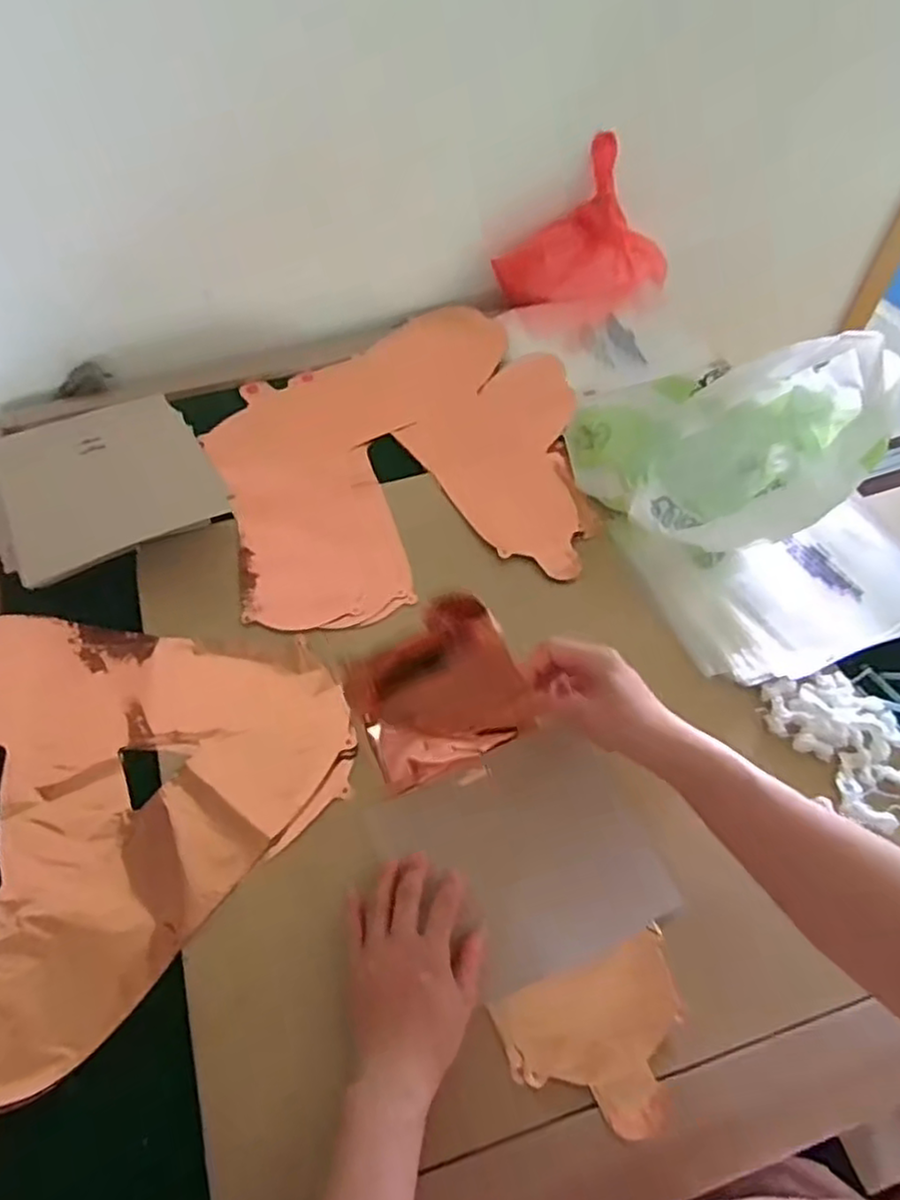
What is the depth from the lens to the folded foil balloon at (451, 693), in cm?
49.7
